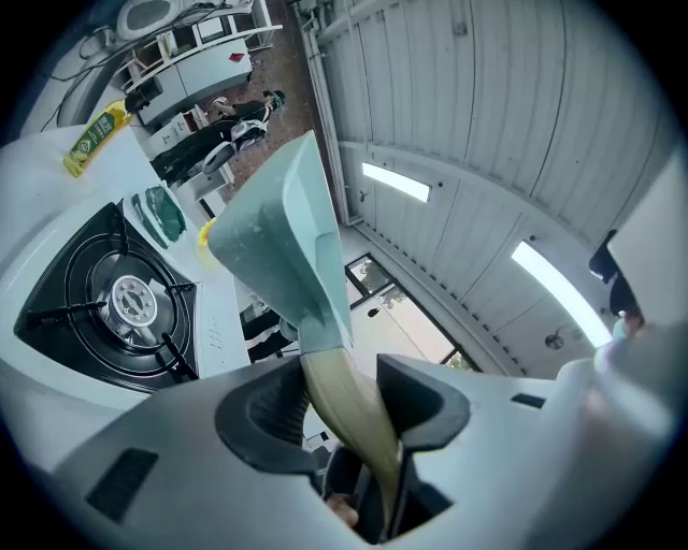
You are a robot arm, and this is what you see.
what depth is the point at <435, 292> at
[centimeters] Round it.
Approximately 262 cm.
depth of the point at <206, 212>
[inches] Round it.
Roughly 97 in.
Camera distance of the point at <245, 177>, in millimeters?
Its depth is about 2430 mm.
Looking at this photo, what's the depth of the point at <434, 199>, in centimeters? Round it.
I'd say 193 cm.
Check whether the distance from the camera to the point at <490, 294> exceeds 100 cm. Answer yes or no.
yes
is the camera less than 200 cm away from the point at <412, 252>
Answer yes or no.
no
